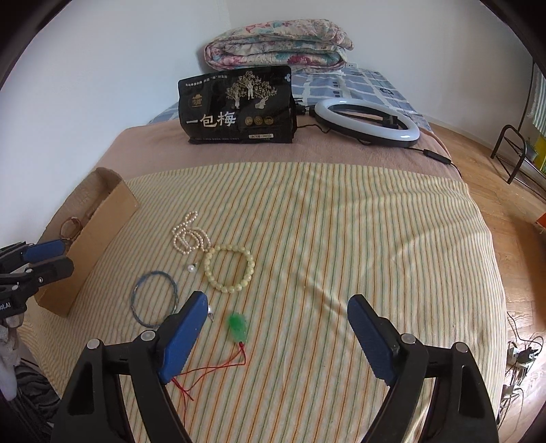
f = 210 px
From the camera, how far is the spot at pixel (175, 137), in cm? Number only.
44.6
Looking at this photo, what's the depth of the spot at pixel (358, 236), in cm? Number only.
23.2
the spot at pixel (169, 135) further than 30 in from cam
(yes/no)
no
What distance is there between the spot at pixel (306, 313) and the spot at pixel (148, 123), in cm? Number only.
89.0
